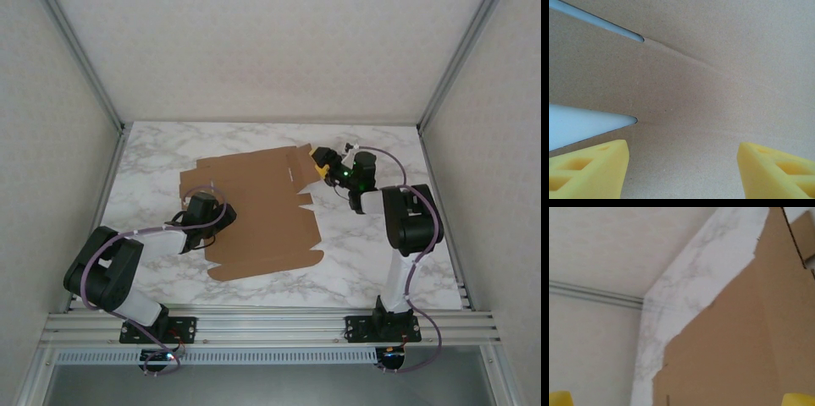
In this image, the depth of the cardboard @ (749, 376) is roughly 25.0 cm.
The photo places point (584, 344) at a depth of 78.4 cm.
When point (671, 321) and point (626, 362) are compared by distance to the camera, the closer is point (671, 321).
As far as I can tell, point (671, 261) is 59.8 cm from the camera.
